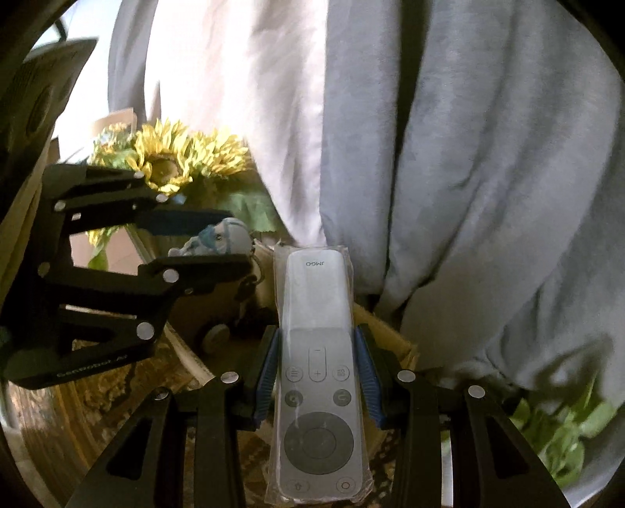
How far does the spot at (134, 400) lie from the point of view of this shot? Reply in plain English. The picture puts the spot at (134, 400) at a depth of 21.8 cm.
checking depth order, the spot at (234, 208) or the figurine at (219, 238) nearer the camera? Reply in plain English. Looking at the spot at (234, 208) and the figurine at (219, 238), the camera sits closer to the figurine at (219, 238).
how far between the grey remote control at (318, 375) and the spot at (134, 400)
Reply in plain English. distance from the grey remote control at (318, 375) to the spot at (134, 400) is roughly 30.5 cm
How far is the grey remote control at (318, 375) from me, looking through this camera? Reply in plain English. From the lens, the grey remote control at (318, 375) is about 10.1 cm away.
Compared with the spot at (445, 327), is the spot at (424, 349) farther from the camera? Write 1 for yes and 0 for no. 1
